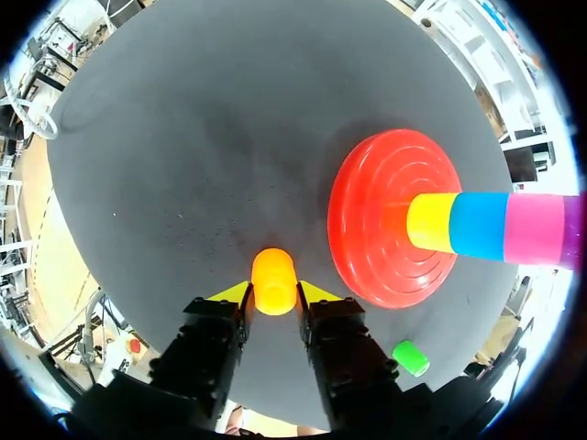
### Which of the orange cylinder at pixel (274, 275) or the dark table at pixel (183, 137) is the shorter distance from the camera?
The orange cylinder.

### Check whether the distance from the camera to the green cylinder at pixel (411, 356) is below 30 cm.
Yes.

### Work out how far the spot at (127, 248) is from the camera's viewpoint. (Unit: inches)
5.4 in.

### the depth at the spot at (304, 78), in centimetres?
14.4 cm.

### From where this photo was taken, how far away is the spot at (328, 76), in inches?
5.7 in.

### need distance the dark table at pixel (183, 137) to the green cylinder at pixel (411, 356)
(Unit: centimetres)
32.8 cm.

